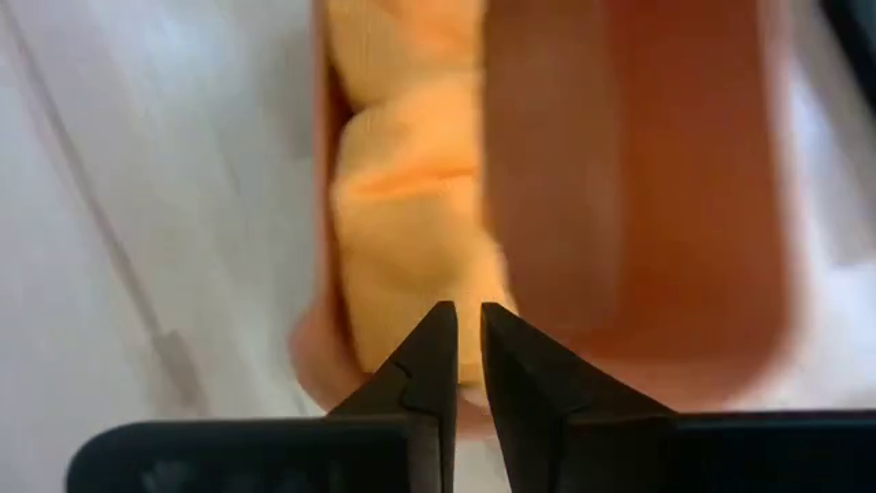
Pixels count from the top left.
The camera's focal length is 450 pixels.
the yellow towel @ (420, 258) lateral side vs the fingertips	left
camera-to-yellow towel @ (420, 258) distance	14.0 cm
